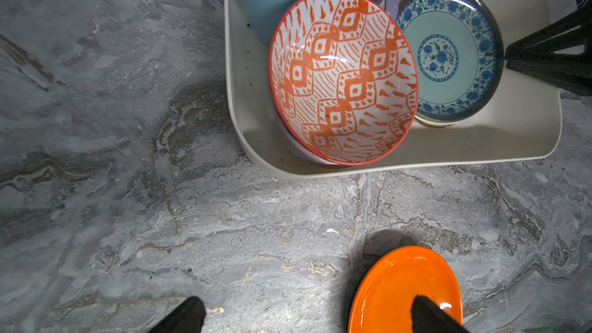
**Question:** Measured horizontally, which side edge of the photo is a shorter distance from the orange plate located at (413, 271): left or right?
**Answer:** right

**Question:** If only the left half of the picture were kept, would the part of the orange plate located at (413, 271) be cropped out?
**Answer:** yes

